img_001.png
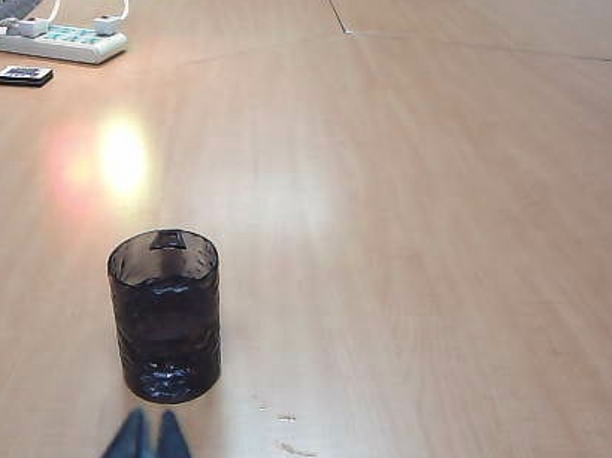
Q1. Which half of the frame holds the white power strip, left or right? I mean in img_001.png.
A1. Left

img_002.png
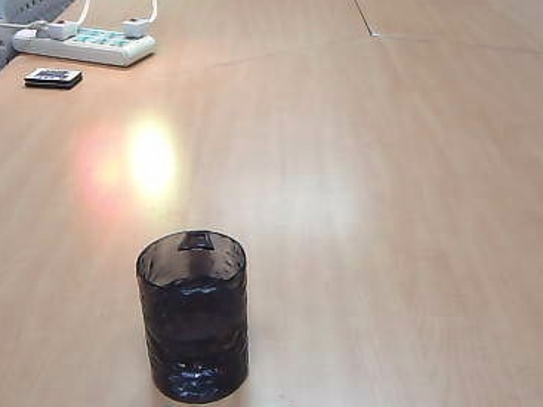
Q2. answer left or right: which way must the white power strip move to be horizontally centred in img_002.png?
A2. Right

